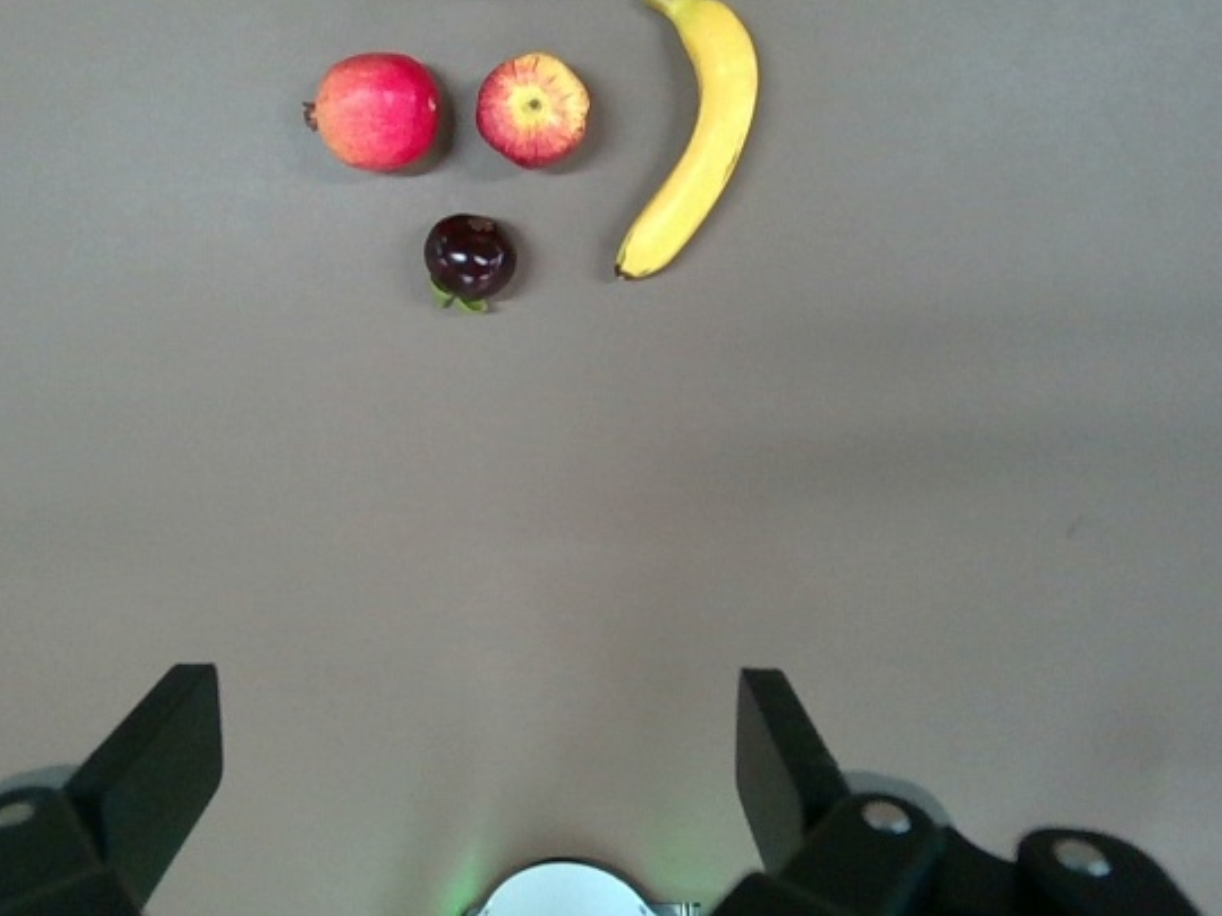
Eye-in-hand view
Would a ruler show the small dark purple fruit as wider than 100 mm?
no
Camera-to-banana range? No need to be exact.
Close to 552 mm.
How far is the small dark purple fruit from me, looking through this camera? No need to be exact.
It's 570 mm away.
